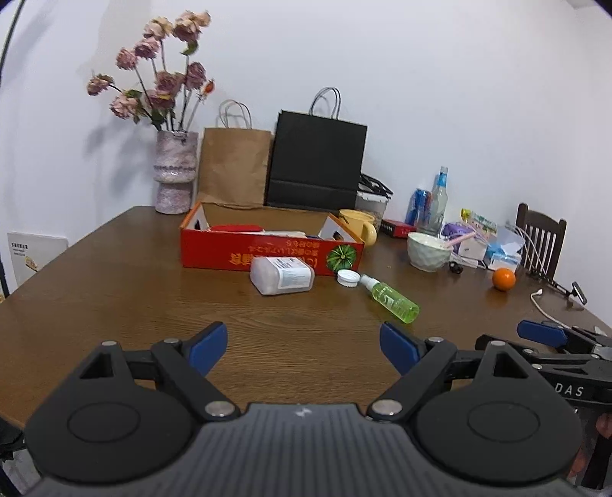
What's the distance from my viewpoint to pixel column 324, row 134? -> About 74.2 centimetres
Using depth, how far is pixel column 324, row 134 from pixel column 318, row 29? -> About 38.8 centimetres
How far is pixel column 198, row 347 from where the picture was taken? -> About 10.5 centimetres
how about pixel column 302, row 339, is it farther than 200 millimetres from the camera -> Yes
